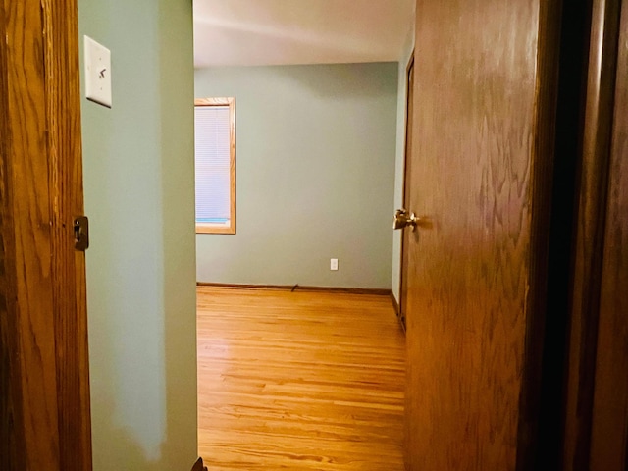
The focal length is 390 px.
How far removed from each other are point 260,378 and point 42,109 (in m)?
1.84

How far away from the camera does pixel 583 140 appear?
1.55ft

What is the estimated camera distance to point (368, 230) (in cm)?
403

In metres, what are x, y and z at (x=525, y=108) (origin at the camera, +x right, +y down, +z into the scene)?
(0.30, -0.18, 0.55)

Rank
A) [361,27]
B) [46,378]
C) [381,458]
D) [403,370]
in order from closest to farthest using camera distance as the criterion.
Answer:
[46,378]
[381,458]
[403,370]
[361,27]

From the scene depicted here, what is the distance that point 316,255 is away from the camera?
13.5ft

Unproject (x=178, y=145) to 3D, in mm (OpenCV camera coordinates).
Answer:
(-403, -267, 1156)

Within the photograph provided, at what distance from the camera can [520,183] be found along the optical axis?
0.56 meters

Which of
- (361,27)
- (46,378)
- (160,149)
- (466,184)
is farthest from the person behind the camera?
(361,27)

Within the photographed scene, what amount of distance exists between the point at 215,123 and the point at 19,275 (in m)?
3.90

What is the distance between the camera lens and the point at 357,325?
3057 millimetres

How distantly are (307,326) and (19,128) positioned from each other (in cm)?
265

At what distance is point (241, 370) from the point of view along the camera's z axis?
7.34ft

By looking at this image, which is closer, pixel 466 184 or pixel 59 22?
pixel 59 22

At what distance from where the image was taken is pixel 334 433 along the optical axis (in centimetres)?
164

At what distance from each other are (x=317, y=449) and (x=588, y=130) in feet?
4.85

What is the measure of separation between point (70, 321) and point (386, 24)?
3.08m

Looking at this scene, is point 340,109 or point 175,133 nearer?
point 175,133

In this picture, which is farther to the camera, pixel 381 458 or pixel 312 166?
pixel 312 166

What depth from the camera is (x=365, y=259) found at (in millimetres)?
4055

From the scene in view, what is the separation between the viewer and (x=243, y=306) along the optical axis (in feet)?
11.7

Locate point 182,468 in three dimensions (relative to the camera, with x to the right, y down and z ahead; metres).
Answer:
(-0.42, 0.74, 1.24)

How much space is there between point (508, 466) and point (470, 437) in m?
0.17
